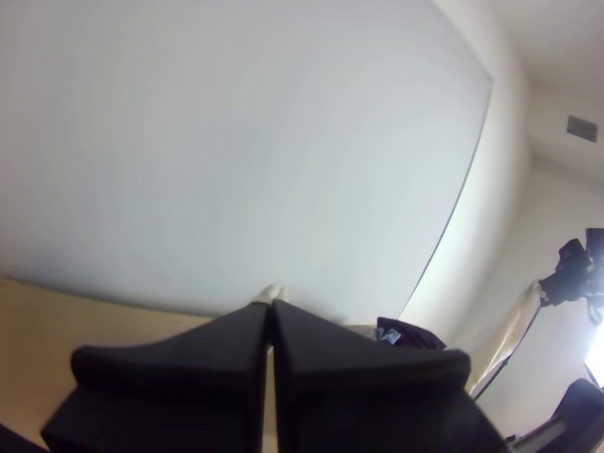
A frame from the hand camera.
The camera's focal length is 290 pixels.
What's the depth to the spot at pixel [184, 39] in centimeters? 51.2 cm
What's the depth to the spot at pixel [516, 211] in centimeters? 166.8 cm
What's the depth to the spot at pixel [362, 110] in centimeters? 79.8 cm
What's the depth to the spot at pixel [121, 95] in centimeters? 49.4 cm
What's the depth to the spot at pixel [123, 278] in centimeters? 63.9 cm
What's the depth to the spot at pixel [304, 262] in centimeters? 90.2 cm
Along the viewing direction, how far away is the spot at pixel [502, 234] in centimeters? 166.5 cm
